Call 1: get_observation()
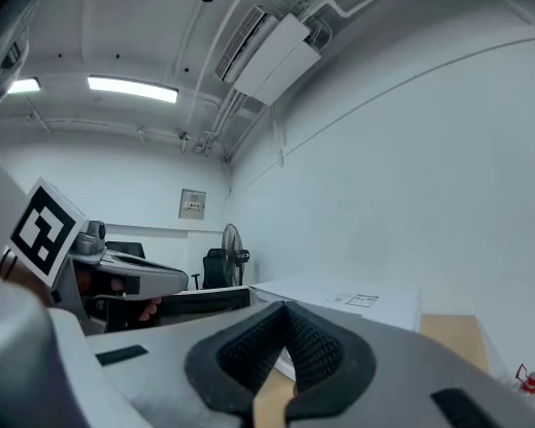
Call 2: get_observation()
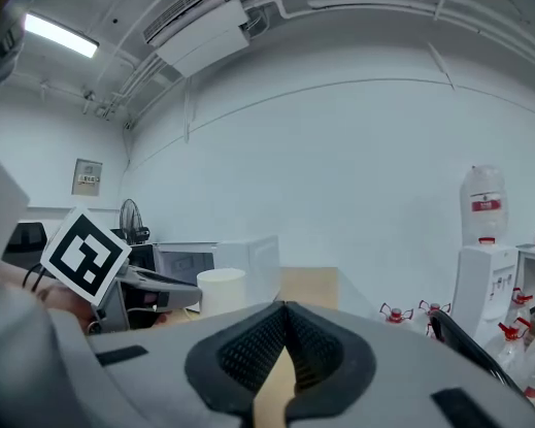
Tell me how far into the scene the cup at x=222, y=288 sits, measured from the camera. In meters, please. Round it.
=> 0.2
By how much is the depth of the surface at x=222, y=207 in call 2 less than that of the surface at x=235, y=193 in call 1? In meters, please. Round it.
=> 1.5
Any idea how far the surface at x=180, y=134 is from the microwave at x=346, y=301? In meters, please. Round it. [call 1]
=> 2.9
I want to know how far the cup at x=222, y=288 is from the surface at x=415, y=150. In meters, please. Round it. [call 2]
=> 1.3
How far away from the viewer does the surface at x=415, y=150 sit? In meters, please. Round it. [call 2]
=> 0.7
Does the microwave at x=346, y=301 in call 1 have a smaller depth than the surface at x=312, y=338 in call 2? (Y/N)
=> N.
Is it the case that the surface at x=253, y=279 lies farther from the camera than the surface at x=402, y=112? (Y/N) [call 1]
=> Y.
